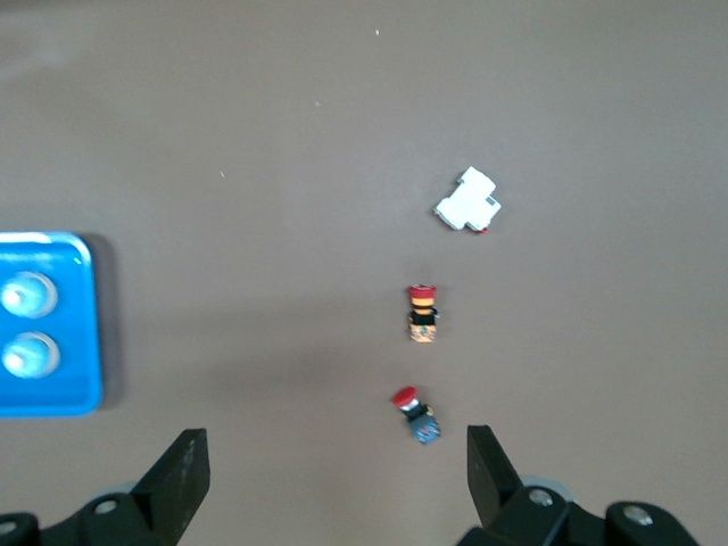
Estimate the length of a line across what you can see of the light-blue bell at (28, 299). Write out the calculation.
True size: about 6.4 cm
Endpoints: (28, 272), (28, 317)
Size in pixels = 317 - 272 = 45 px
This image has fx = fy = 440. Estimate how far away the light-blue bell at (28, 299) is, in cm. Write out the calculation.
Distance = focal length * true size / size in pixels = 440 * 6.4 / 45 = 62.6 cm
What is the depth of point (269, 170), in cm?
62.5
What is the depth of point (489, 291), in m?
0.64
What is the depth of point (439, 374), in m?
0.65
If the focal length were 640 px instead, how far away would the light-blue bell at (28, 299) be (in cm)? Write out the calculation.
Distance = focal length * true size / size in pixels = 640 * 6.4 / 45 = 91.0 cm
